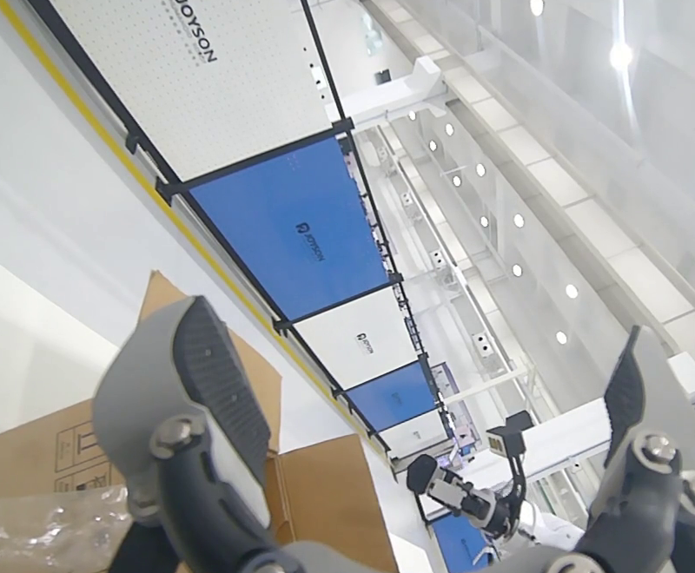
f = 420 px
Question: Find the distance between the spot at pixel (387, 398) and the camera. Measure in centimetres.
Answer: Roughly 508.6cm.

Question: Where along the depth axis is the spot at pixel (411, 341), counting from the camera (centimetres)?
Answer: Approximately 432.2cm.

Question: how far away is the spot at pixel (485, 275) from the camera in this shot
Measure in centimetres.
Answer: Approximately 794.7cm.

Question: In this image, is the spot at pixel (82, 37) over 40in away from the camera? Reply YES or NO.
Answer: YES

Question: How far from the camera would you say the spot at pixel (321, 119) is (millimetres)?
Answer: 2518mm from the camera.

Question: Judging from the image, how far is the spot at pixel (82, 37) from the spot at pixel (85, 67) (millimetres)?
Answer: Somewhere around 132mm.

